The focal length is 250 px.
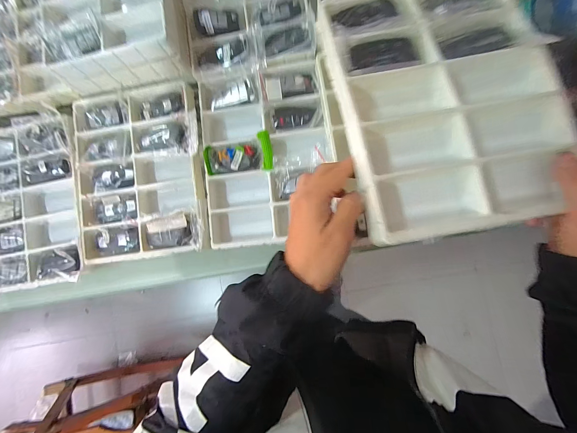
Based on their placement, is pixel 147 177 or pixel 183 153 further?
pixel 147 177

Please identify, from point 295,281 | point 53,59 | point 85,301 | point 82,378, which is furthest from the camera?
point 85,301

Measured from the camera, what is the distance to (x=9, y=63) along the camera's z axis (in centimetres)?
37.7

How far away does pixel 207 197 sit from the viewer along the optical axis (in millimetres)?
335

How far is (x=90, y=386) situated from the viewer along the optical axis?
122.3 centimetres

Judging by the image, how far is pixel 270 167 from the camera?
330mm

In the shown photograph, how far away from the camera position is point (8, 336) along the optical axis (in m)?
1.236

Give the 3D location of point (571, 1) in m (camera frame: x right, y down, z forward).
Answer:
(0.364, -0.276, 0.321)

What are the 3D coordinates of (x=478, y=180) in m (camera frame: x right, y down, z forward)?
(0.151, -0.029, 0.198)

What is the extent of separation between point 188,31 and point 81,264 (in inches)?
14.13

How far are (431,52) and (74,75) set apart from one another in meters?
0.432

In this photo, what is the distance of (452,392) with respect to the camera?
8.78 inches

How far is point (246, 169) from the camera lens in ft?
1.116

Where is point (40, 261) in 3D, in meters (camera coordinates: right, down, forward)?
(-0.355, 0.065, 0.357)

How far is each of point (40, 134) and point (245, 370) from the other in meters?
0.436

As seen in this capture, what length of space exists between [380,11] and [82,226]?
0.448 meters

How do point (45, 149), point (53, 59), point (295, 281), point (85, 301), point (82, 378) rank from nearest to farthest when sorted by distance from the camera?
point (295, 281)
point (53, 59)
point (45, 149)
point (82, 378)
point (85, 301)

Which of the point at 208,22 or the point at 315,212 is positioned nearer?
the point at 315,212

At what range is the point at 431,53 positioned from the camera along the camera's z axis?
0.220 m

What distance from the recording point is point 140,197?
35.1 cm

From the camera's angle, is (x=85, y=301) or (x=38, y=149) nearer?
(x=38, y=149)

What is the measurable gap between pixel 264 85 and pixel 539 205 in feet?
1.039

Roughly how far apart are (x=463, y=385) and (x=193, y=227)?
1.096ft
